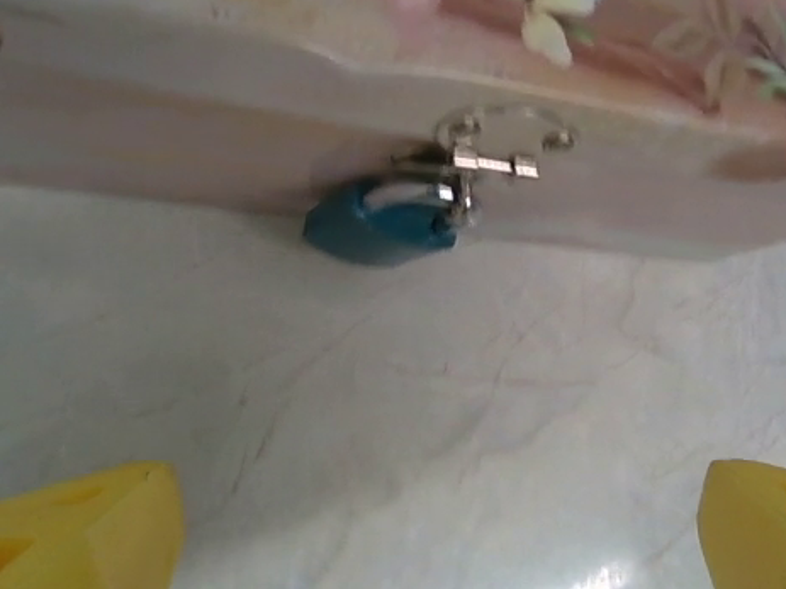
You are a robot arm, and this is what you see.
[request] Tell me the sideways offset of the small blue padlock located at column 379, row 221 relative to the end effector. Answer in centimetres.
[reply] left 1.1 centimetres
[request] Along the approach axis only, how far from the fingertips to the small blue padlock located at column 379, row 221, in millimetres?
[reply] 50 millimetres
